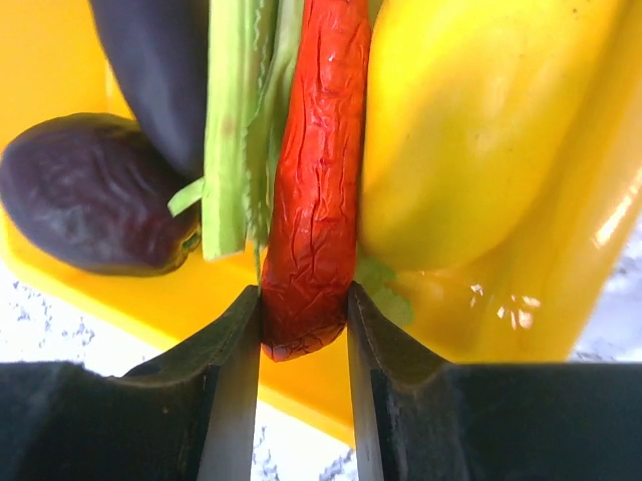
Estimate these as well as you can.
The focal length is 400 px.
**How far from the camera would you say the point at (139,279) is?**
Around 19 cm.

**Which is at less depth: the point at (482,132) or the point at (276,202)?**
The point at (482,132).

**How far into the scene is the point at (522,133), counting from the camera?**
Around 10 cm.

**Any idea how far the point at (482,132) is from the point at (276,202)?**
Around 7 cm.

